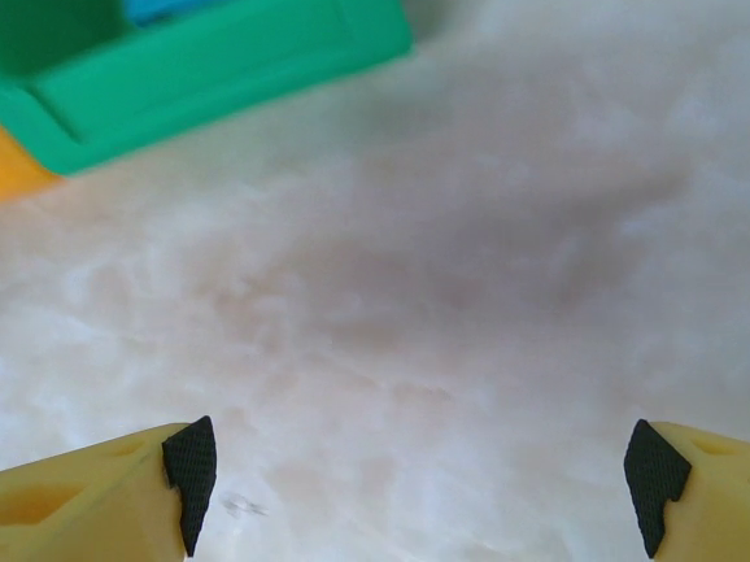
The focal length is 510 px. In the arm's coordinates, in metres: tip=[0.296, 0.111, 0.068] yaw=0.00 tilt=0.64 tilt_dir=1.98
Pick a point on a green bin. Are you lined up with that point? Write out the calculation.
Green bin: pixel (222, 62)
Going straight down, the gripper lands at: (474, 400)
Gap right in the image: about -0.060 m
Gap up in the image: about 0.094 m
Image right, in the arm's axes = (cos(yaw), sin(yaw)) = (cos(0.00), sin(0.00)) = (1.000, 0.000)
Image up, in the arm's axes = (-sin(yaw), cos(yaw)) = (0.000, 1.000)
Move = gap right * image right + gap up * image up = -0.060 * (1.000, 0.000) + 0.094 * (0.000, 1.000) = (-0.060, 0.094) m
Goal = tip + move = (0.296, 0.111) + (-0.060, 0.094) = (0.236, 0.205) m
Distance to move = sqrt((-0.060)^2 + 0.094^2) = 0.112 m
Lined up (within 0.02 m)? 0.112 >= 0.02, so no
